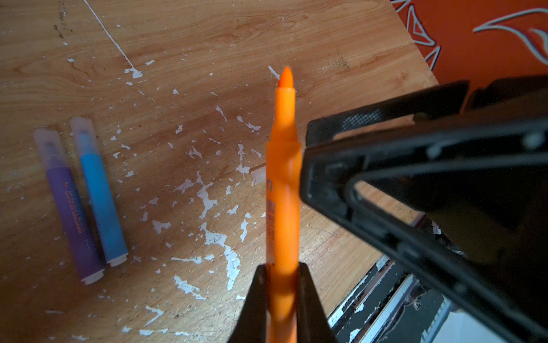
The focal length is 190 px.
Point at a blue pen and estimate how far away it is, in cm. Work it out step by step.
Position in the image: (109, 227)
Opposite edges: (80, 117), (119, 264)
Size in the image = sqrt((119 - 80)^2 + (264 - 117)^2) = 152 px
Actual size: about 13.5 cm
Depth = focal length * actual size / size in the image = 190 * 13.5 / 152 = 16.9 cm
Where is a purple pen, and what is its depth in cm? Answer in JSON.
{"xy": [78, 233], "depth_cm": 16.5}
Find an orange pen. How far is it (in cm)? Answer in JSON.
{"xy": [284, 153], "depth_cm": 7.6}
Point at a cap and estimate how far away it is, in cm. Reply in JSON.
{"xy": [50, 155], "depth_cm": 17.1}
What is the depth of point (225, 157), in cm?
23.4
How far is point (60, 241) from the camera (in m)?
0.169
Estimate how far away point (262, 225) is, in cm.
23.1
